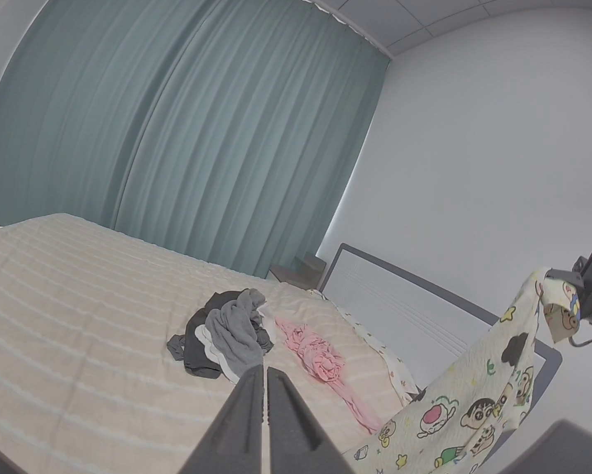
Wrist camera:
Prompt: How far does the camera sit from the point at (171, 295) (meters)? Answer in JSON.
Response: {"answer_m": 0.733}

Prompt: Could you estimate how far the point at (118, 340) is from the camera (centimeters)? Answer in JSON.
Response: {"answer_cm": 39.6}

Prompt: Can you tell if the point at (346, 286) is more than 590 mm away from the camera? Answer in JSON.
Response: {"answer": true}

